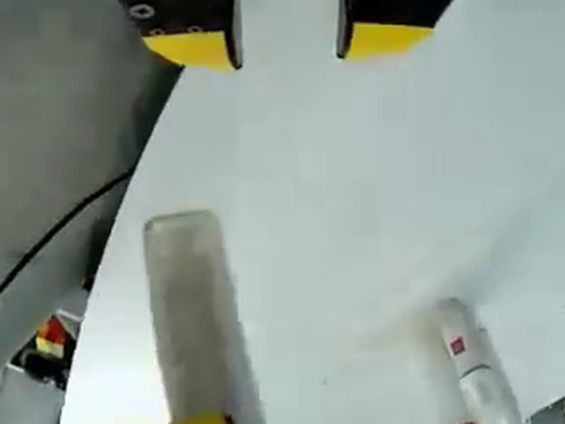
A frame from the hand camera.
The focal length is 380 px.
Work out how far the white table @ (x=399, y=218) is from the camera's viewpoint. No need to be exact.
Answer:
about 10 inches
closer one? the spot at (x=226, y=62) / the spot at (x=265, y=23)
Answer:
the spot at (x=226, y=62)
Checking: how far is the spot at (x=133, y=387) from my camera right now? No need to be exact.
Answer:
about 18 inches
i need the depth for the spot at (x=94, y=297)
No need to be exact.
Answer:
about 12 inches
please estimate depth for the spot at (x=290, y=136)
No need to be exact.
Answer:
about 9 inches
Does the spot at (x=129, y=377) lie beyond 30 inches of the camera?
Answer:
nope
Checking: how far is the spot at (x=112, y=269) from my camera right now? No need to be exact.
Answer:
about 11 inches
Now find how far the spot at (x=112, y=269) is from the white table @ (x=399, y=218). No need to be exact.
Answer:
about 9 inches
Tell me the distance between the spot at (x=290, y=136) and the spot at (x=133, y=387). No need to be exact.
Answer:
about 17 inches
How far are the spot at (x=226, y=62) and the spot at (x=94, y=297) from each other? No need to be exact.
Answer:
about 11 inches
